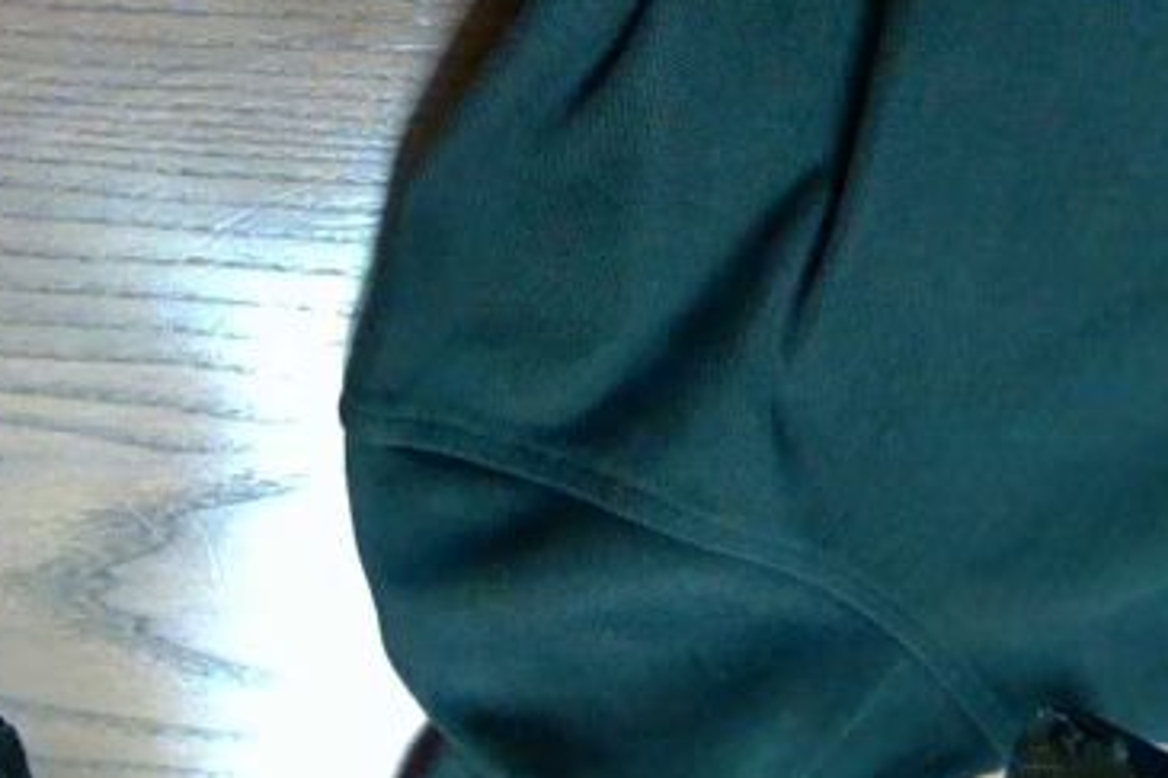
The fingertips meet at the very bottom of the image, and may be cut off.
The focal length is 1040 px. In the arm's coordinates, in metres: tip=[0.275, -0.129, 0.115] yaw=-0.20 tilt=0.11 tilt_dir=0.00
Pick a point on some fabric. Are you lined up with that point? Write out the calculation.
Fabric: pixel (945, 379)
Spot straight below the gripper: (455, 306)
Gap right in the picture ≈ 0.105 m
Gap up in the picture ≈ -0.019 m
Picture right, in the arm's axes = (cos(yaw), sin(yaw)) = (cos(-0.20), sin(-0.20)) = (0.980, -0.199)
Picture up, in the arm's axes = (-sin(yaw), cos(yaw)) = (0.199, 0.980)
Move = gap right × picture right + gap up × picture up = 0.105 × (0.980, -0.199) + (-0.019) × (0.199, 0.980) = (0.099, -0.040) m
Target = tip + move = (0.275, -0.129) + (0.099, -0.040) = (0.374, -0.169) m
Distance to move = √(0.099² + (-0.040)²) = 0.107 m
Lined up (within 0.02 m)? 0.107 ≥ 0.02, so no
